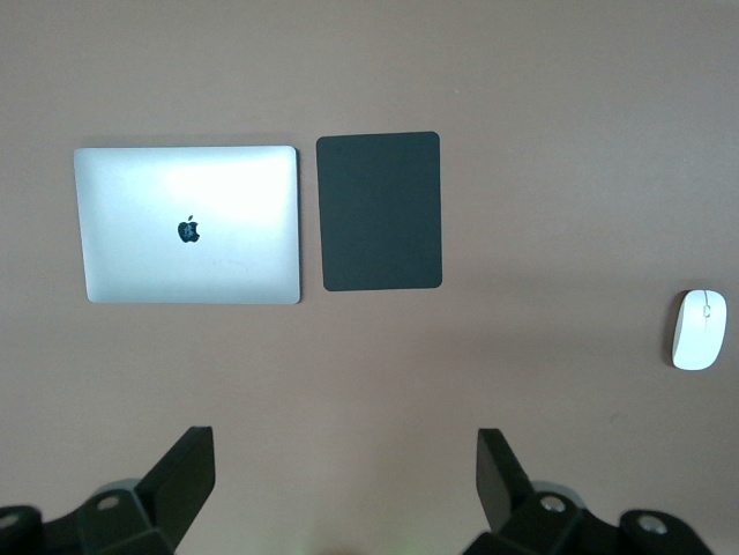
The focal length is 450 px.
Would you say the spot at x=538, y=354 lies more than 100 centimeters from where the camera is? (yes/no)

No.

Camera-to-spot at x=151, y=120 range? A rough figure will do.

Roughly 59 centimeters.

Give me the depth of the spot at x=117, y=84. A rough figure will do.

Roughly 59 centimeters.

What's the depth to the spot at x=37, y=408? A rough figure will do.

Roughly 66 centimeters.

